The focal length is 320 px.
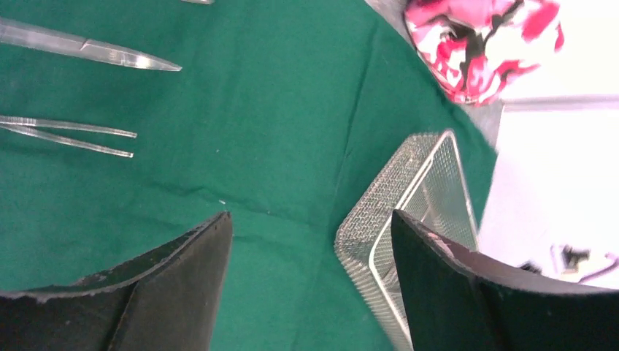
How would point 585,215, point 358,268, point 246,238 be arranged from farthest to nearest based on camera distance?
point 585,215, point 358,268, point 246,238

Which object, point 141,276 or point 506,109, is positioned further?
point 506,109

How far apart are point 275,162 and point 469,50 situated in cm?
38.7

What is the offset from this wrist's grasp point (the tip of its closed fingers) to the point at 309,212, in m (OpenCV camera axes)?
(-0.003, 0.024, 0.227)

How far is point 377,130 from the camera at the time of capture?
44.8cm

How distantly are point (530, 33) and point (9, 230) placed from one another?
64.7cm

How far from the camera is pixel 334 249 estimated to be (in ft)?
1.36

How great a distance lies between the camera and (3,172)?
19.3 cm

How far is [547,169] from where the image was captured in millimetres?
755

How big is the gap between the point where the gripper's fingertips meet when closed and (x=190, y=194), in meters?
0.16

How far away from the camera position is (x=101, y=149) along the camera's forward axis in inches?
8.89

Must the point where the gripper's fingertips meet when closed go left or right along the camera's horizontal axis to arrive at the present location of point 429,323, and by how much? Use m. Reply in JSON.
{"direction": "right", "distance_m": 0.038}

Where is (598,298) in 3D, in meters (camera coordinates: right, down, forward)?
(0.038, 0.016, 0.042)

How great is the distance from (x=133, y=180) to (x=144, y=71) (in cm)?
8.4

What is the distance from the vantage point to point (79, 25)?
20.9cm

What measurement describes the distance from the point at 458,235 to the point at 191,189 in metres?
0.53

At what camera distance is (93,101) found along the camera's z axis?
22.0 cm

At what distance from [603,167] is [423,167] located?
555mm

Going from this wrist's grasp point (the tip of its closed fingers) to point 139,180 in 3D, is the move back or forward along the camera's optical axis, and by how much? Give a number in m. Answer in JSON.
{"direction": "forward", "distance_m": 0.097}

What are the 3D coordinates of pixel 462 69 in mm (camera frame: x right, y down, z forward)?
(248, -178, 524)

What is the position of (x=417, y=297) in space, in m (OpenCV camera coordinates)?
(0.036, 0.042, 0.108)

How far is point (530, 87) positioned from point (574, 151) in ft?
0.59

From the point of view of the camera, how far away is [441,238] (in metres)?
0.10

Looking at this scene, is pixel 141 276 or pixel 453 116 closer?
pixel 141 276

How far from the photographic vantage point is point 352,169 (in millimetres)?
422

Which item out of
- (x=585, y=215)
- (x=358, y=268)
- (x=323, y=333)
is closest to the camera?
(x=358, y=268)

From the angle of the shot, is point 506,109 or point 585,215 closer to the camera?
point 585,215
